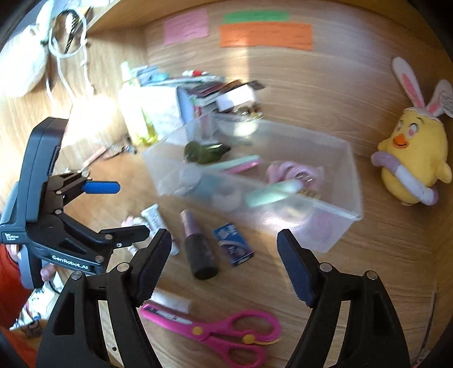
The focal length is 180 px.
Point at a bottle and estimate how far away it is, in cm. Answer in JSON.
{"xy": [200, 254], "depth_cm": 15.7}
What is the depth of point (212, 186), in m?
0.189
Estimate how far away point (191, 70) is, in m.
0.385
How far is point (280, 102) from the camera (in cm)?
34.6
